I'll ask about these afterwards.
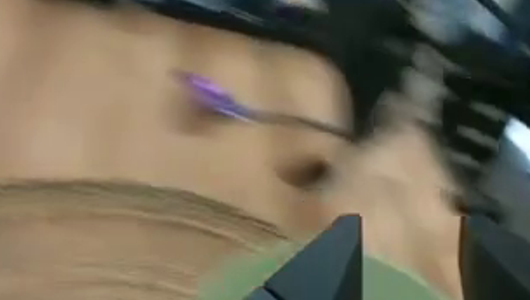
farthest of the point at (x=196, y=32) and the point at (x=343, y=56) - the point at (x=196, y=32)
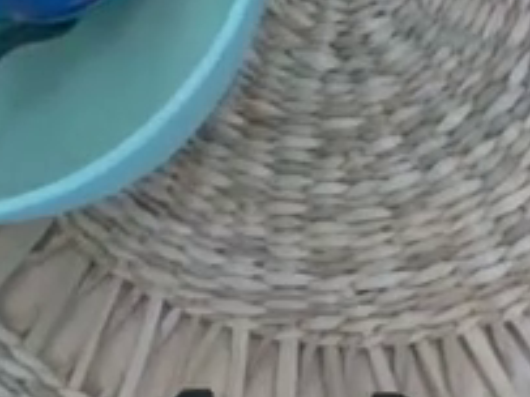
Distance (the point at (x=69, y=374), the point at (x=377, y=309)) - 9.5 cm
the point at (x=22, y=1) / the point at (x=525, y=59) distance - 14.8 cm
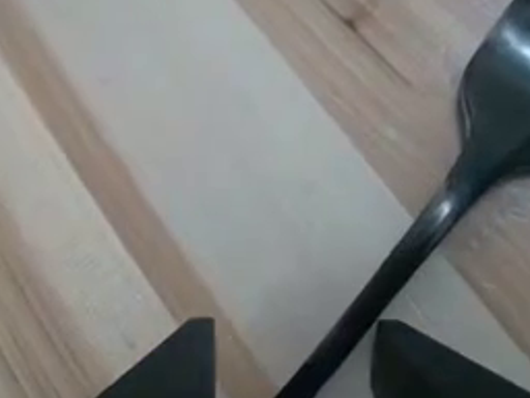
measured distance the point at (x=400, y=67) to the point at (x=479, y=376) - 5.4 cm
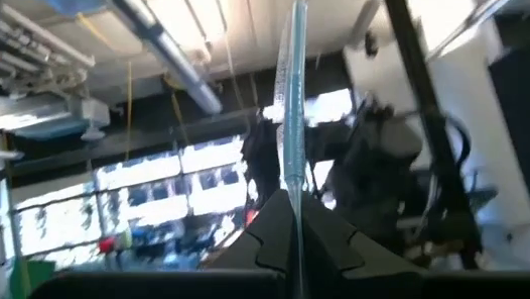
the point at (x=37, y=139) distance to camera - 458.3 cm
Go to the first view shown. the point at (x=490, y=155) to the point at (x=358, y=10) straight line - 51.7 cm
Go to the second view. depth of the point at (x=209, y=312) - 25.1 cm
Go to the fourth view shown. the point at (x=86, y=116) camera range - 416.0 cm
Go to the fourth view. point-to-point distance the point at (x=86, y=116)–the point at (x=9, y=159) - 148.3 cm
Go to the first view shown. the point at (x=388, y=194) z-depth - 48.4 cm
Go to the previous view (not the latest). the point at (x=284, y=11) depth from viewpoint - 12.1 cm
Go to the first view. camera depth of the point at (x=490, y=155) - 79.2 cm
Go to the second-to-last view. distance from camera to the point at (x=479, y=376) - 8.3 cm
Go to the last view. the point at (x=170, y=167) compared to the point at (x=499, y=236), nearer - the point at (x=499, y=236)
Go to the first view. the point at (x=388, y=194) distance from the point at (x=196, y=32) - 28.4 cm
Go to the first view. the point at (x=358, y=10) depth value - 36.4 cm
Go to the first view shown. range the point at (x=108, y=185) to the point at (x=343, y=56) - 18.0 cm
